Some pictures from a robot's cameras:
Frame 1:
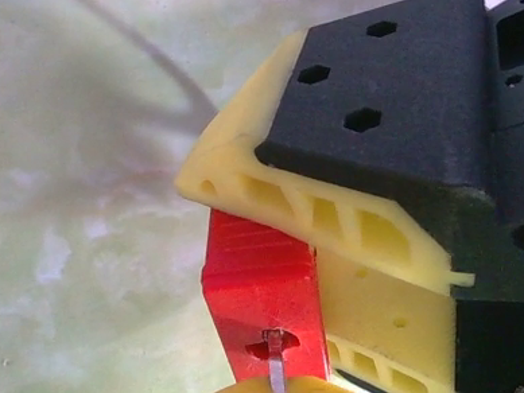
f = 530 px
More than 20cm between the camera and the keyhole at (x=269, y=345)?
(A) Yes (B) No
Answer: B
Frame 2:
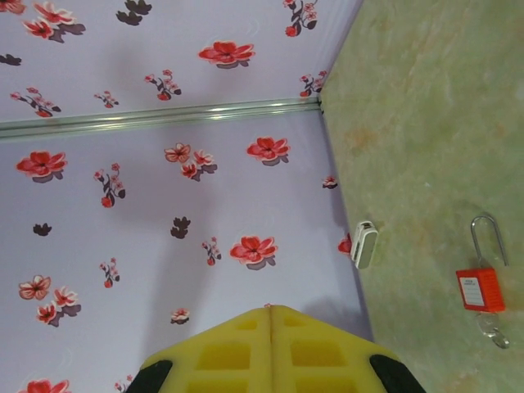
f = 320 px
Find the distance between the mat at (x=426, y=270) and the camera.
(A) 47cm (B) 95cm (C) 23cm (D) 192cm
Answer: A
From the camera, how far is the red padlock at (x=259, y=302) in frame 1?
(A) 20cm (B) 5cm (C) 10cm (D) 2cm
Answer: C
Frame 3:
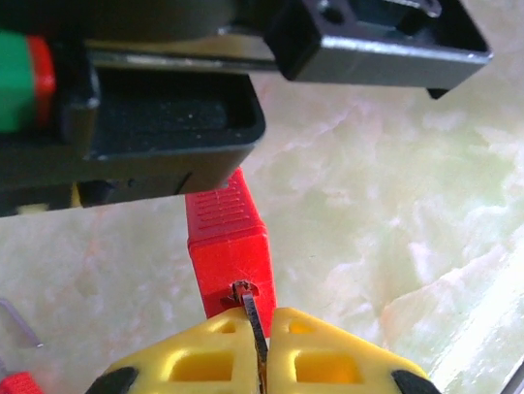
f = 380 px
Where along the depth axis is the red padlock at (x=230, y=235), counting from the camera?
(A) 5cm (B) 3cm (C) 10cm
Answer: C
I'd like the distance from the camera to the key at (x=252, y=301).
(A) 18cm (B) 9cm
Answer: B
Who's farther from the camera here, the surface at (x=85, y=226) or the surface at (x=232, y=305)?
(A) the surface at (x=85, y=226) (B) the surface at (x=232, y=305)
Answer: A
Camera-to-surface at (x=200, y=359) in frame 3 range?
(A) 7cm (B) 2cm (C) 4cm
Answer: A
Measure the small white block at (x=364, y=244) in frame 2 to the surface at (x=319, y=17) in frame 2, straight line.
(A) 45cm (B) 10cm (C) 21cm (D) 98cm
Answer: A
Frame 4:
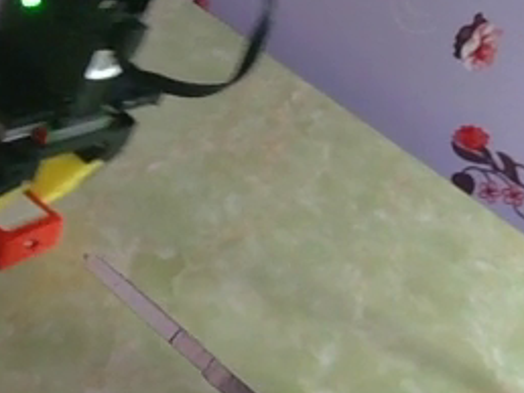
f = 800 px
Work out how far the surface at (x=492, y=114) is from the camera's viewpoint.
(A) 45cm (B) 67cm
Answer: B
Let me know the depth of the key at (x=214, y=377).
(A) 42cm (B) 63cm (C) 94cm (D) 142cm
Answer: A
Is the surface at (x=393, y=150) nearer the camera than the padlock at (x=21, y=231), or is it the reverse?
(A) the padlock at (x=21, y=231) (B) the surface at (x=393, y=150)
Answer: A
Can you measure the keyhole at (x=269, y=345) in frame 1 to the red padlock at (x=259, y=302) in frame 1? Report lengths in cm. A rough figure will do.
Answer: 1cm
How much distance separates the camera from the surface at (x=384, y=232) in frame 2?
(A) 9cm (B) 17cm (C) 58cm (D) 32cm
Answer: C
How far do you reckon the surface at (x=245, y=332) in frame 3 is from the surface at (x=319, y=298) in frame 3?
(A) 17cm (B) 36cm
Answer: A
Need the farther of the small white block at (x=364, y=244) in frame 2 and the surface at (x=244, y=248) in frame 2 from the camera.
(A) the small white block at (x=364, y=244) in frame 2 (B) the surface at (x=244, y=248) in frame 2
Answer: B
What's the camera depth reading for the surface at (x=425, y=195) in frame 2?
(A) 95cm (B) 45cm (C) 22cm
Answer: B
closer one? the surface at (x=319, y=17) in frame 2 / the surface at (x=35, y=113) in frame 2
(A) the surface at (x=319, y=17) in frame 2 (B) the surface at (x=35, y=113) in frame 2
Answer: A
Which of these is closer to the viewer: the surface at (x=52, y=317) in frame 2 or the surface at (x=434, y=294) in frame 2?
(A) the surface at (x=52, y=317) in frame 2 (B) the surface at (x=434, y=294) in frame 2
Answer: B
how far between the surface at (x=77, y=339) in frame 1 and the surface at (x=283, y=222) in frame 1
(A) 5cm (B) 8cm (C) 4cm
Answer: B
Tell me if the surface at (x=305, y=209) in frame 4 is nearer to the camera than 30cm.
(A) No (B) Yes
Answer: A
